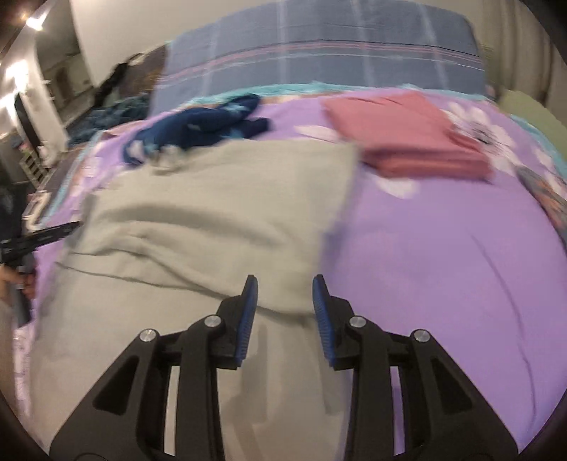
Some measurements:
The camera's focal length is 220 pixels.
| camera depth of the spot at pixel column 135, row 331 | 13.8 centimetres |
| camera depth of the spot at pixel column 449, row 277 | 11.7 centimetres |
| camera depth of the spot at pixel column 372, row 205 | 16.6 centimetres |
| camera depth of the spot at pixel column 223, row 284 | 15.2 centimetres |
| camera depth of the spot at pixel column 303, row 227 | 16.1 centimetres |
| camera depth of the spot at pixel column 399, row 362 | 6.2 centimetres |
